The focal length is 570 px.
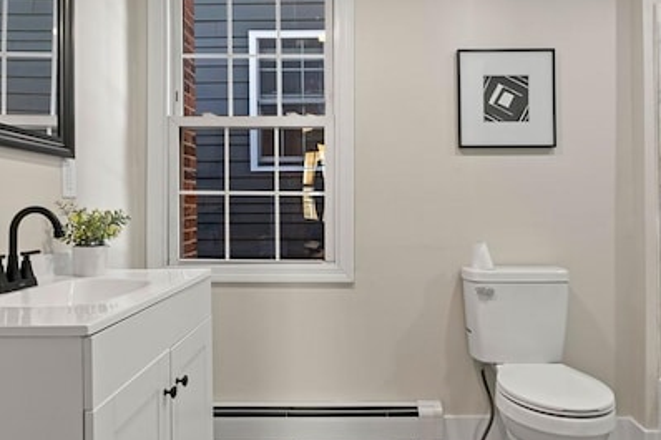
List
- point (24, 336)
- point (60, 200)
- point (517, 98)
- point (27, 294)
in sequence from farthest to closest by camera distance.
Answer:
1. point (517, 98)
2. point (60, 200)
3. point (27, 294)
4. point (24, 336)

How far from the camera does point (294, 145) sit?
2751 millimetres

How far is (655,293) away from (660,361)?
0.29 m

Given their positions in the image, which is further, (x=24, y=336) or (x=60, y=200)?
(x=60, y=200)

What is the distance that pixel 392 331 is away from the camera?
8.67 ft

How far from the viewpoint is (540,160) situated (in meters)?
2.58

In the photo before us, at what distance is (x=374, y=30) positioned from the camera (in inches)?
103

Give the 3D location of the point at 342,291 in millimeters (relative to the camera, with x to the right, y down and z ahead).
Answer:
(61, 332, 2661)

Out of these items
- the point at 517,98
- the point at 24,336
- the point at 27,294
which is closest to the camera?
the point at 24,336

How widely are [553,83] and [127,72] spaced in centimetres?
197

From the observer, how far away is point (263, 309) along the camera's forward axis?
2680mm

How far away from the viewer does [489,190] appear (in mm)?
2593

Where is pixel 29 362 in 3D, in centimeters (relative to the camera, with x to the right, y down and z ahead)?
(-59, 28, 114)

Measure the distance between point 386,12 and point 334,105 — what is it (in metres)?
0.49

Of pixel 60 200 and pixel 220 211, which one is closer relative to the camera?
pixel 60 200

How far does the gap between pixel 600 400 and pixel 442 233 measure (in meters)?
0.98

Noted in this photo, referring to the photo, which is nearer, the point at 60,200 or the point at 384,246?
the point at 60,200

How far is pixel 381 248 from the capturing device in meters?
2.64

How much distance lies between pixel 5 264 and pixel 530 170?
2102 mm

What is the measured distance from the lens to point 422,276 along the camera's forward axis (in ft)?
8.61

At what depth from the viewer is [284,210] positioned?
9.14ft

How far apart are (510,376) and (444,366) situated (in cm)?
52

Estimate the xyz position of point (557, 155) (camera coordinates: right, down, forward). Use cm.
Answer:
(104, -30, 257)
